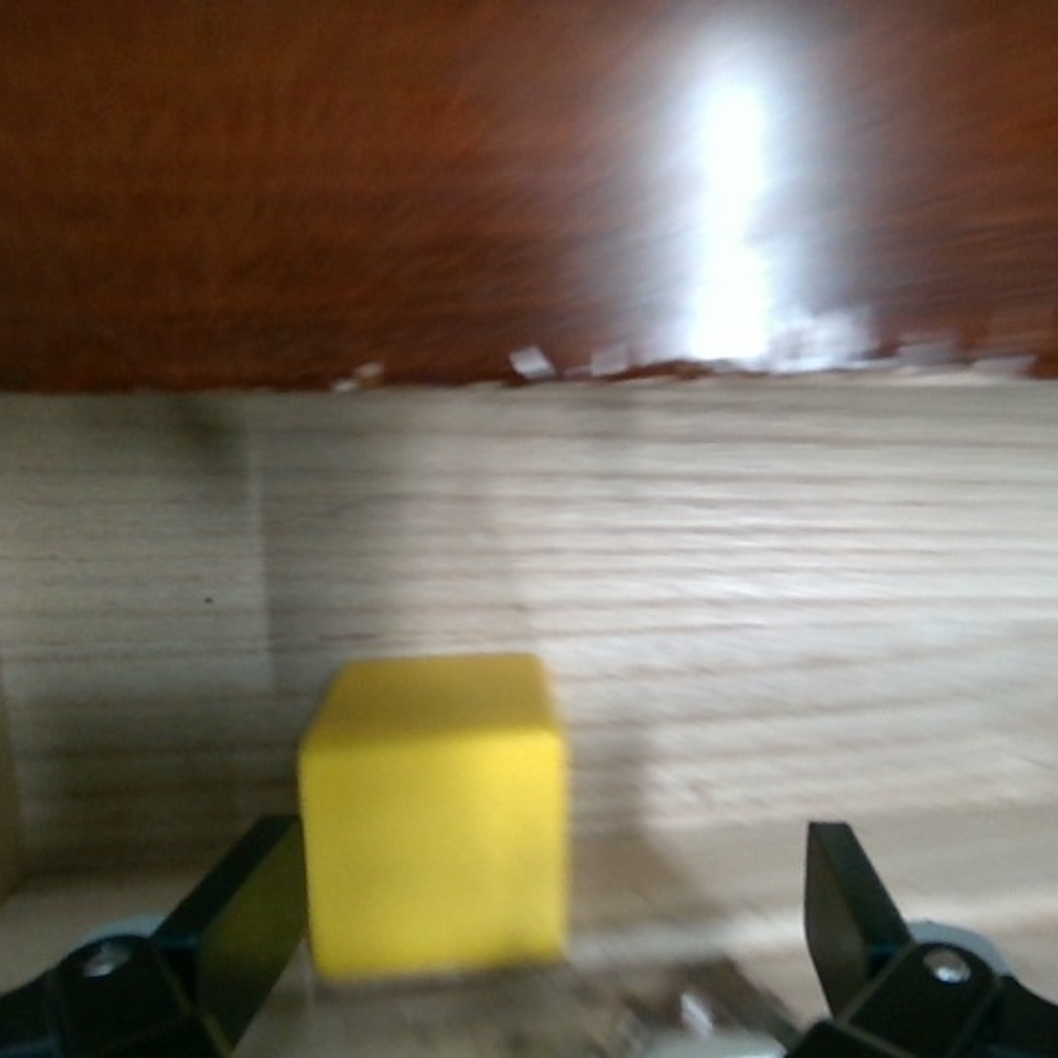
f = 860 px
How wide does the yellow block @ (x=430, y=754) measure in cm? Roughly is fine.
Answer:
5 centimetres
